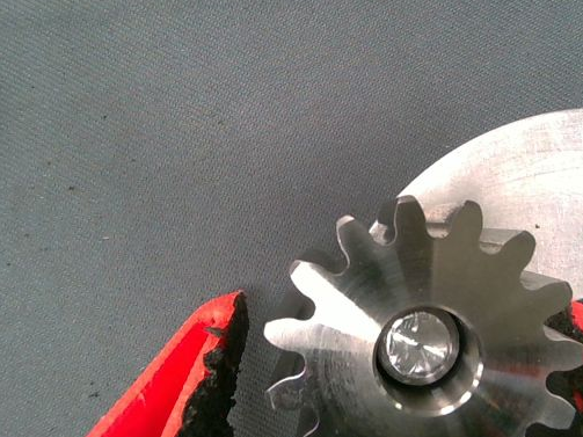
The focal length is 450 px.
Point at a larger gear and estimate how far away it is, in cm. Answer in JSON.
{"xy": [459, 421], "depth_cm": 7.1}
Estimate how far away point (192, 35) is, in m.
0.112
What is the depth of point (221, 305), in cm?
9.8
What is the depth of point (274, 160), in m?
0.112
